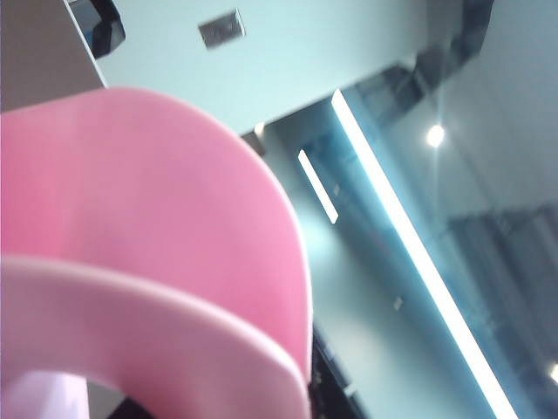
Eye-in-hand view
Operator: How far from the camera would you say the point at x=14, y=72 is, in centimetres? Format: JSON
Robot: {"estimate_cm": 48.5}
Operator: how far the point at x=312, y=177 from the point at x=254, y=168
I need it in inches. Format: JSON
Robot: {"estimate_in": 181.5}
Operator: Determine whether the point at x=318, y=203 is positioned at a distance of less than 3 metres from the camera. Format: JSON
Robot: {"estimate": false}
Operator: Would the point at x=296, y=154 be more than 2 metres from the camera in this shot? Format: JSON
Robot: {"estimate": true}
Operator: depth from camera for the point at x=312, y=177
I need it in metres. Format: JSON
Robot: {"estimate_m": 4.692}
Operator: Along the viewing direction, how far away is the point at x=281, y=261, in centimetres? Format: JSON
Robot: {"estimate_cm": 10.0}
